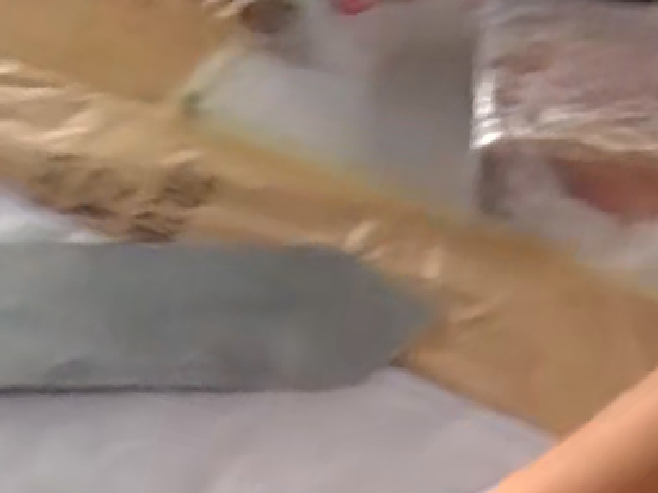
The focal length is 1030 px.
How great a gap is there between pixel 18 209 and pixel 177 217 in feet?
0.288

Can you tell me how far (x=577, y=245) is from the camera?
58.7cm

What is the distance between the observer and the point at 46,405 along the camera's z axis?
1.600 ft

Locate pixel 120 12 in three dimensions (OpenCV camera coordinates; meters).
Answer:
(-0.149, -0.167, 0.749)

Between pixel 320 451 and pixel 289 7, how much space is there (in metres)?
0.323

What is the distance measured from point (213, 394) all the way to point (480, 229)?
190 millimetres

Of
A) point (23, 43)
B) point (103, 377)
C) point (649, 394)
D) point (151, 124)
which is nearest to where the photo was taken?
point (649, 394)

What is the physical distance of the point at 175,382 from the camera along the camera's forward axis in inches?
19.84

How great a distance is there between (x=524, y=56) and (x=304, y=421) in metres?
0.278

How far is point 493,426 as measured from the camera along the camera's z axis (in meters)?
0.501

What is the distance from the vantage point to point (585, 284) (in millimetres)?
585

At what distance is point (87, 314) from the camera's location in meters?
0.523

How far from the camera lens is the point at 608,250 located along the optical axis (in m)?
0.586

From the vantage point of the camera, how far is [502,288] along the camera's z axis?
0.570 meters

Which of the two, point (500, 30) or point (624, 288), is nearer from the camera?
point (624, 288)

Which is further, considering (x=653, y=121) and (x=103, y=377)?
(x=653, y=121)

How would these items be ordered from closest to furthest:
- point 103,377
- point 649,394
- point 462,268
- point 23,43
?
point 649,394
point 103,377
point 462,268
point 23,43

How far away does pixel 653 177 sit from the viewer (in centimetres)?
56.7

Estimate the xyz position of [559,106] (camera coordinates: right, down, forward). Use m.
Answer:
(0.131, -0.079, 0.591)

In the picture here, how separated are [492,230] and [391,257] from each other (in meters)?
0.062

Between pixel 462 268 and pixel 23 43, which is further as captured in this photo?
pixel 23 43

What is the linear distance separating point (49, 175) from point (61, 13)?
19.5cm

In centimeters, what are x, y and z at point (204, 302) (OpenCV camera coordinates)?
(-6.5, 3.0, 54.2)
